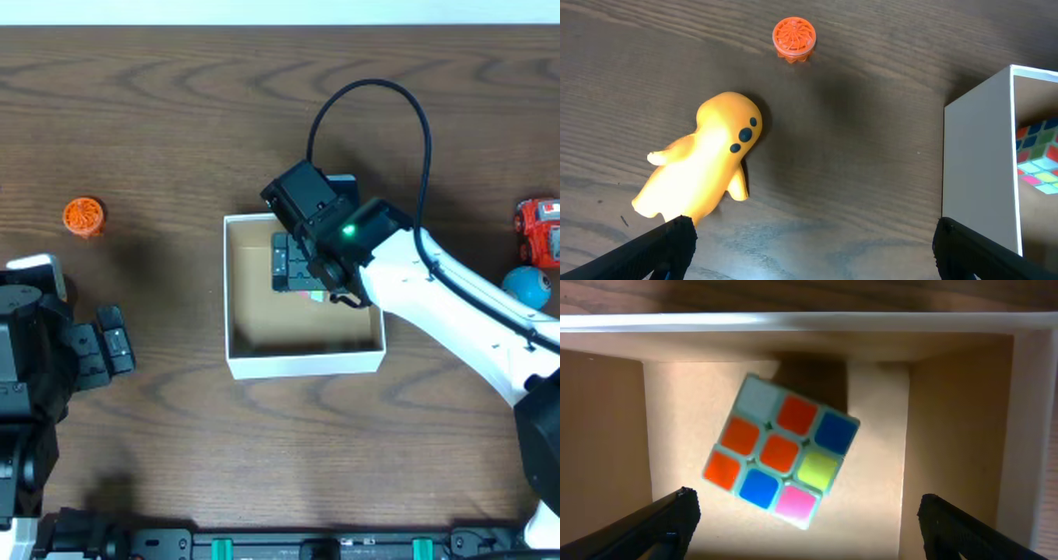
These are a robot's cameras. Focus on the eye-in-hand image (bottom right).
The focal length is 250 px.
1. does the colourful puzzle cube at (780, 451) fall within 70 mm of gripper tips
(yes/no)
yes
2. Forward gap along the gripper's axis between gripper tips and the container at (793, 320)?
0.6 cm
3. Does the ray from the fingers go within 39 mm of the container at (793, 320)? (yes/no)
no
